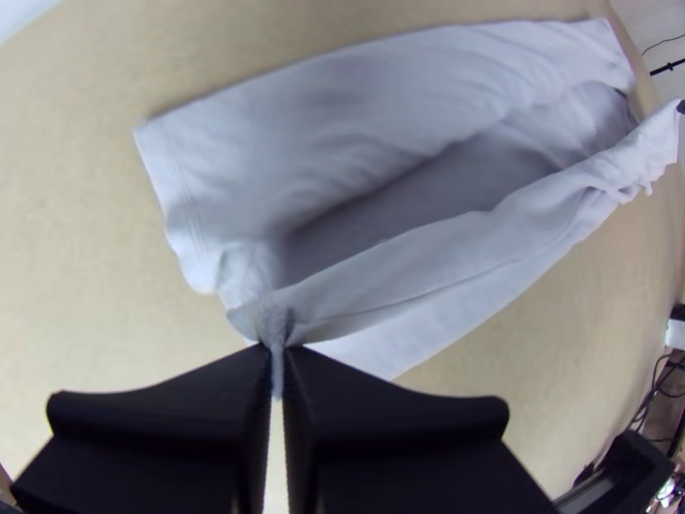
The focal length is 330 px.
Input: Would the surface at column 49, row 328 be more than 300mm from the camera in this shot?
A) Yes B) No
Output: B) No
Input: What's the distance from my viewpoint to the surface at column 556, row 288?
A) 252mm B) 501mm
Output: A) 252mm
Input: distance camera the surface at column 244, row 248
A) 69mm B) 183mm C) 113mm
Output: B) 183mm
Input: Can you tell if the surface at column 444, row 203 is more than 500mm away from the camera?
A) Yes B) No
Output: B) No
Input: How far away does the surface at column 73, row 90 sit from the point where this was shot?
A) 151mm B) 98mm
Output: A) 151mm
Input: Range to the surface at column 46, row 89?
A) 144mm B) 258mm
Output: A) 144mm
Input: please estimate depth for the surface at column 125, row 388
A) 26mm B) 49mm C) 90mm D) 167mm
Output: D) 167mm
